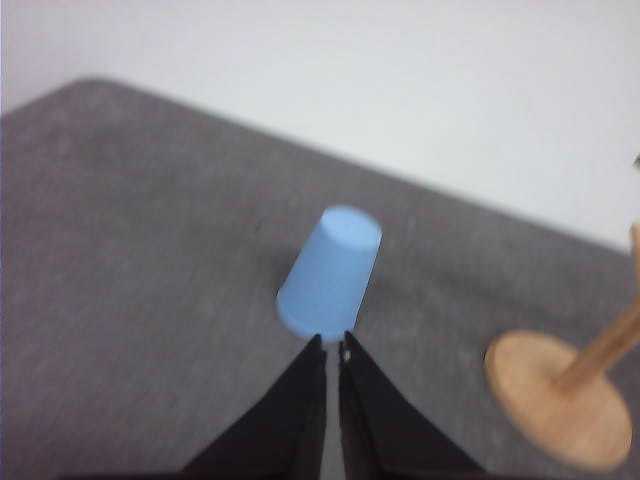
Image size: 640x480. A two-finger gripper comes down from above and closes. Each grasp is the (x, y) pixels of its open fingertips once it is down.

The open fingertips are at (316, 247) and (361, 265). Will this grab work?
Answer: No

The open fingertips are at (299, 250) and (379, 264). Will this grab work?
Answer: Yes

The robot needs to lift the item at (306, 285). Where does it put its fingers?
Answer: [[296, 238], [381, 274]]

